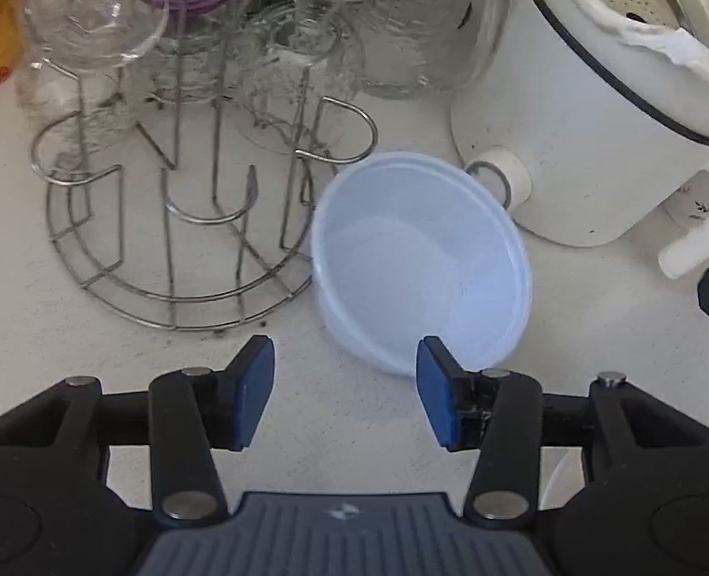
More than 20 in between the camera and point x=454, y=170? no
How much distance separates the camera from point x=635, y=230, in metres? approx. 0.368 m
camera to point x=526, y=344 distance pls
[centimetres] approx. 30.3 cm
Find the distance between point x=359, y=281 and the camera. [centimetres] approx. 28.2 cm
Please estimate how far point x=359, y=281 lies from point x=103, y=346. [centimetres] approx. 13.7 cm
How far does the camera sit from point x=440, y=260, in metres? approx. 0.303 m
